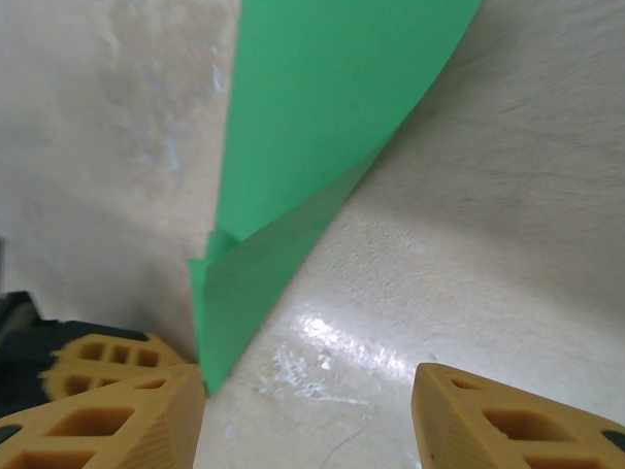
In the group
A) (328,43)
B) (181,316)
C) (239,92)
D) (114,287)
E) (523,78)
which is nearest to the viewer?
(523,78)

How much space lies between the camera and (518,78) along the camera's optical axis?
108mm

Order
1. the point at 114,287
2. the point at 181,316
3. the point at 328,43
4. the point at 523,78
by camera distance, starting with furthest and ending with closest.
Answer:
the point at 114,287
the point at 181,316
the point at 328,43
the point at 523,78

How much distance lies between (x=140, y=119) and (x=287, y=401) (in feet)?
0.481

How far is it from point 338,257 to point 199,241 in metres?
0.072

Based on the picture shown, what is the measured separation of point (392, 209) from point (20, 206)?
27.1 centimetres

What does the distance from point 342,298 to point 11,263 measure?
0.923 feet

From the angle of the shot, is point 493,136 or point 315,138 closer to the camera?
point 493,136

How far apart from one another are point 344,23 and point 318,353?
0.388 feet

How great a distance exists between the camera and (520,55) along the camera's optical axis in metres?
0.107

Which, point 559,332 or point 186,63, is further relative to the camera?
point 186,63

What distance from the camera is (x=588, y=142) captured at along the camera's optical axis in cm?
10.2

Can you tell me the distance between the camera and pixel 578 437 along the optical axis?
0.062m

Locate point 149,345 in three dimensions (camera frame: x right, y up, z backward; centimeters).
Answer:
(-7.8, -5.3, -19.2)

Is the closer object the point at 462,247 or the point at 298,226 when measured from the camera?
the point at 462,247

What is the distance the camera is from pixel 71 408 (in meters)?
0.069

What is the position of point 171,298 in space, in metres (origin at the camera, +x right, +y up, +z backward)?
(-0.071, -0.032, -0.202)

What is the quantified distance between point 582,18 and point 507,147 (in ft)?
0.111

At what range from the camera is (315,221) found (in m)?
0.148

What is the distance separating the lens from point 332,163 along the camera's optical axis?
5.58 inches

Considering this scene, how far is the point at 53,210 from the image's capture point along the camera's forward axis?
0.828 ft

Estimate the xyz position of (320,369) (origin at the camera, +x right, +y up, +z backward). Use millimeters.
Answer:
(3, -53, -159)

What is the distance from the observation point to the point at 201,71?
16.7cm
